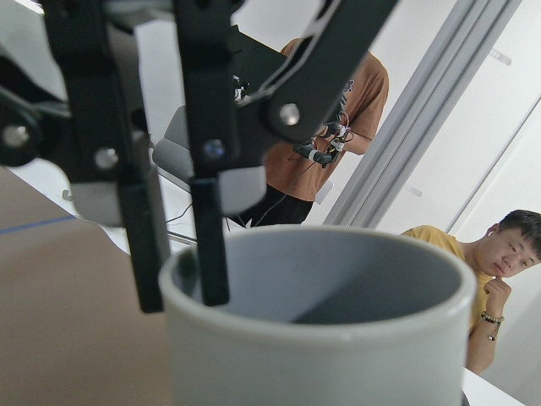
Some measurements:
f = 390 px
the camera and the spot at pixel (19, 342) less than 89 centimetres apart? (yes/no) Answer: yes
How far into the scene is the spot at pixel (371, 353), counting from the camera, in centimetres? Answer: 8.4
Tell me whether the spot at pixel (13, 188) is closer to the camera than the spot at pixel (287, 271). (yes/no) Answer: no
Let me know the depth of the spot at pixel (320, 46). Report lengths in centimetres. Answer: 8.6
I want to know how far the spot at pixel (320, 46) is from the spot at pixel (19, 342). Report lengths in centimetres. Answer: 45.1
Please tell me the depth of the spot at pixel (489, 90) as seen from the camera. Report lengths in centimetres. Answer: 215.5
